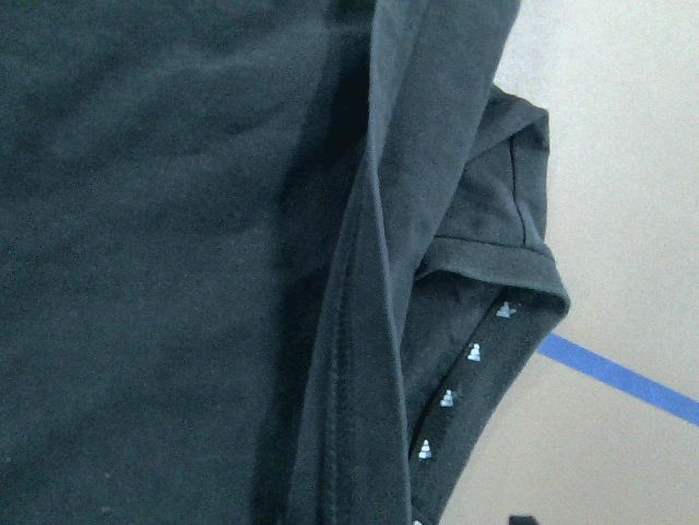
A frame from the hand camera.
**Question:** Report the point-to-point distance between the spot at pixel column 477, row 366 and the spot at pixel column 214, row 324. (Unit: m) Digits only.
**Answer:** 0.095

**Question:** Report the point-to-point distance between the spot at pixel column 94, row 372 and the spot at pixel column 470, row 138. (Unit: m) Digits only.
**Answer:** 0.142

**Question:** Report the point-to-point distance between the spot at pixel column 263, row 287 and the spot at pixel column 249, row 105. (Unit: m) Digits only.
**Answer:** 0.060

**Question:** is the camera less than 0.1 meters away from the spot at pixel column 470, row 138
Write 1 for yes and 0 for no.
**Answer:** 0

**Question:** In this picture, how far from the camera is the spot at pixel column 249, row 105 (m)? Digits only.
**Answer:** 0.166

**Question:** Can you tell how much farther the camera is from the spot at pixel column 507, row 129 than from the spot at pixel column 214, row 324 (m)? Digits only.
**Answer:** 0.028

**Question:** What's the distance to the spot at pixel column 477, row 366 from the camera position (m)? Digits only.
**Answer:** 0.186

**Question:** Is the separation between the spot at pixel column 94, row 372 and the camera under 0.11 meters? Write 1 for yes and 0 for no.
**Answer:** 0

